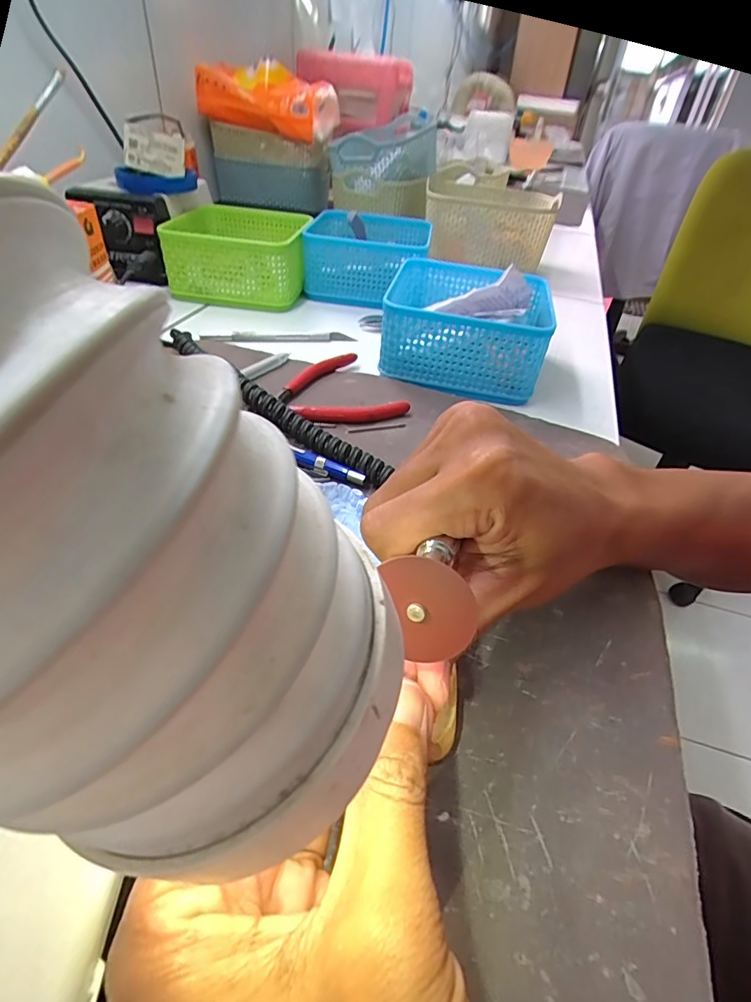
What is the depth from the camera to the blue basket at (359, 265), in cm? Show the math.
Edges: (302, 253), (428, 253)
True size across the line of sight ≈ 14.0 cm
Apparent size = 428 − 302 = 126 px
Focal length ≈ 490 px
Distance = focal length × true size ÷ apparent size = 490 × 14.0 ÷ 126 = 54.4 cm
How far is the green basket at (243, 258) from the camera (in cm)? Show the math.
Edges: (162, 256), (302, 256)
True size across the line of sight ≈ 14.9 cm
Apparent size = 302 − 162 = 140 px
Distance = focal length × true size ÷ apparent size = 490 × 14.9 ÷ 140 = 52.1 cm
